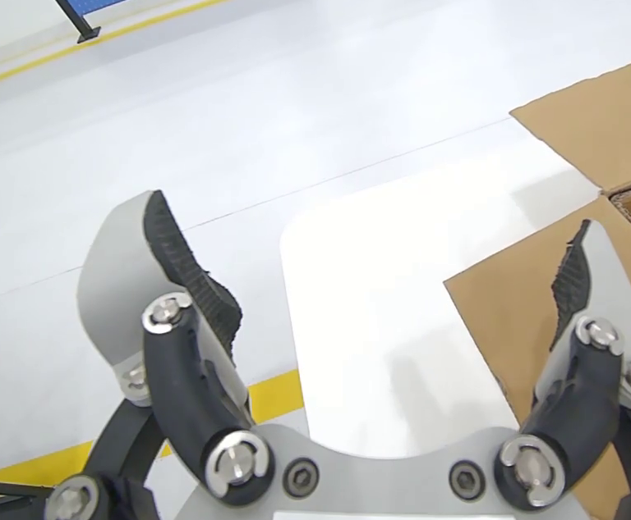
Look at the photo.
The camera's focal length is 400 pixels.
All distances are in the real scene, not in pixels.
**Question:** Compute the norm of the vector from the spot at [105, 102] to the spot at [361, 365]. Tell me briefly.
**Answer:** 2.12 m

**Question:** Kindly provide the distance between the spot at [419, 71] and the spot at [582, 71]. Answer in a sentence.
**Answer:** The distance is about 0.65 m.

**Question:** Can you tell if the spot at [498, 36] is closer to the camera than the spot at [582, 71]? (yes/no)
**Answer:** no

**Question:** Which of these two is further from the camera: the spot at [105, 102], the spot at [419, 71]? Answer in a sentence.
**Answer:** The spot at [105, 102], it's more distant.

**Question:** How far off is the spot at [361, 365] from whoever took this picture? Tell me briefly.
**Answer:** Roughly 0.38 m from the viewpoint.

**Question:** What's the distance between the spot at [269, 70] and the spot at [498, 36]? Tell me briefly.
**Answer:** Straight line: 1.06 m.

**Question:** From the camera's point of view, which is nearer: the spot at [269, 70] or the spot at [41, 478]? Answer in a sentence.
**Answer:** That's the spot at [41, 478].

